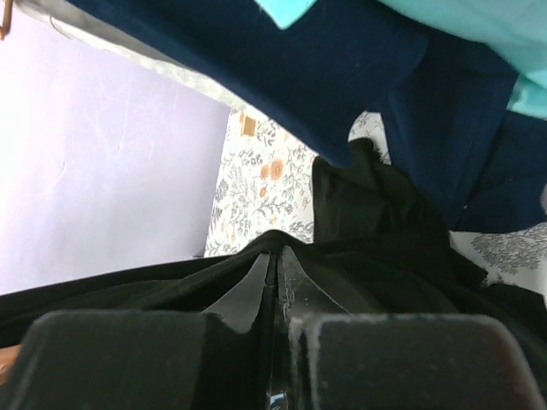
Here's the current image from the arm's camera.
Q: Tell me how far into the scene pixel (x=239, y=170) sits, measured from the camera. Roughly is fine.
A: 75 centimetres
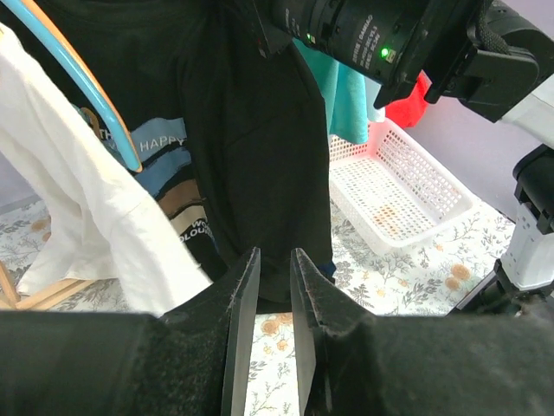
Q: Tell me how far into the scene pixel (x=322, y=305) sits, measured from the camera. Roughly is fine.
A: 8 centimetres
